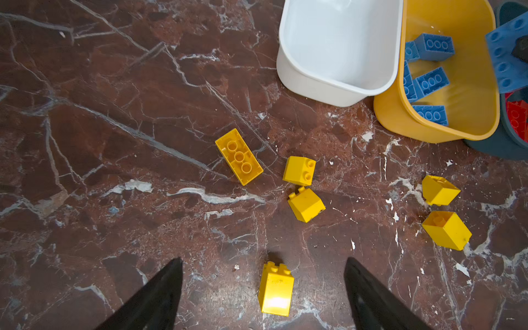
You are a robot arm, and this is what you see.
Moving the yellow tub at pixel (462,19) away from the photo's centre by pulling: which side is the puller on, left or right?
right

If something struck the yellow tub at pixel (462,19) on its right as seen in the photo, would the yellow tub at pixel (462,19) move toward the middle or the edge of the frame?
the middle

